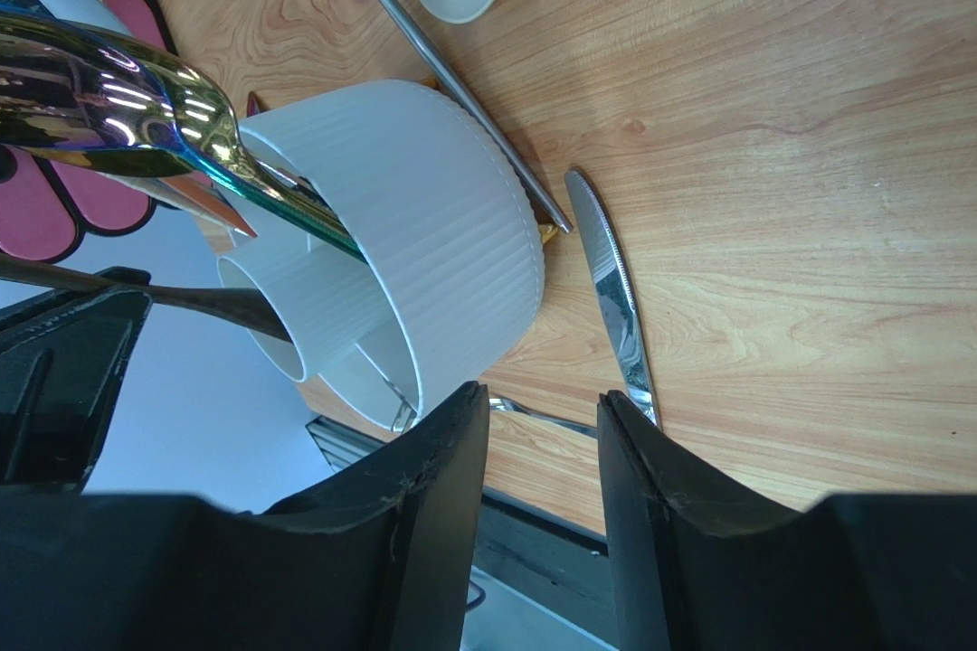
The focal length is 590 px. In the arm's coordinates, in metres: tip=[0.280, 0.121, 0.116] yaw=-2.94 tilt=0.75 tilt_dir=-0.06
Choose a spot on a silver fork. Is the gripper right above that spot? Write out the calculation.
Silver fork: pixel (512, 405)
Where the gripper would land: (736, 229)
Gap right in the picture ≈ -0.125 m
Gap up in the picture ≈ -0.187 m
Picture right, in the arm's axes = (cos(yaw), sin(yaw)) = (cos(-2.94), sin(-2.94)) = (-0.980, -0.200)
Picture up, in the arm's axes = (-sin(yaw), cos(yaw)) = (0.200, -0.980)
Move = gap right · picture right + gap up · picture up = -0.125 · (-0.980, -0.200) + (-0.187) · (0.200, -0.980) = (0.085, 0.208) m
Target = tip + move = (0.280, 0.121) + (0.085, 0.208) = (0.365, 0.329) m
Distance to move = √(0.085² + 0.208²) = 0.225 m
Lined up (within 0.02 m)? 0.225 ≥ 0.02, so no
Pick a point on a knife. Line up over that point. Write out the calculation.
Knife: pixel (601, 245)
Where the gripper would land: (736, 229)
Gap right in the picture ≈ -0.057 m
Gap up in the picture ≈ -0.029 m
Picture right, in the arm's axes = (cos(yaw), sin(yaw)) = (cos(-2.94), sin(-2.94)) = (-0.980, -0.200)
Picture up, in the arm's axes = (-sin(yaw), cos(yaw)) = (0.200, -0.980)
Move = gap right · picture right + gap up · picture up = -0.057 · (-0.980, -0.200) + (-0.029) · (0.200, -0.980) = (0.050, 0.040) m
Target = tip + move = (0.280, 0.121) + (0.050, 0.040) = (0.330, 0.161) m
Distance to move = √(0.050² + 0.040²) = 0.064 m
Lined up before moving (within 0.02 m)? 0.064 ≥ 0.02, so no
